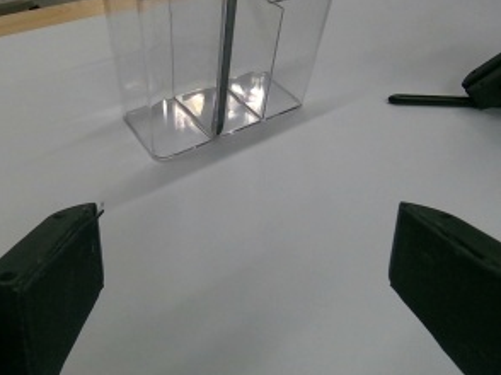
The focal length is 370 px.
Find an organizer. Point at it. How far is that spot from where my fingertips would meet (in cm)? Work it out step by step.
Where the fingertips would meet: at (240, 225), depth ≈ 11.4 cm
Organizer: at (217, 51), depth ≈ 20.0 cm
Ahead = object depth − fingertip depth = 20.0 − 11.4 = 8.6 cm
Right of the fingertips ≈ -0.5 cm
Down from the fingertips ≈ -8.8 cm
Straight-line distance = √(ahead² + right² + down²) = √(8.6² + (-0.5)² + (-8.8)²) = 12.3 cm
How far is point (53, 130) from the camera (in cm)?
25.4
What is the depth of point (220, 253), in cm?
19.6
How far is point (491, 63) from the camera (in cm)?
28.1
